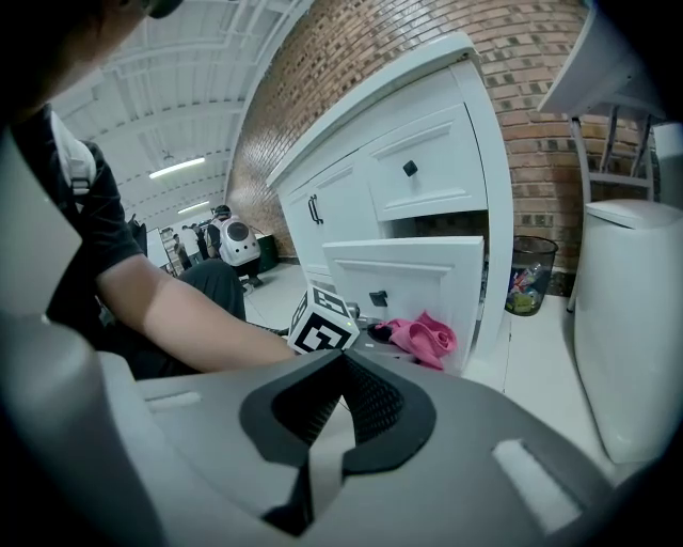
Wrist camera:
What's the camera depth reading for the spot at pixel (x=265, y=291) in meters?
1.54 metres
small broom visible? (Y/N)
N
Find the depth of the cloth. (in meters)
0.20 metres
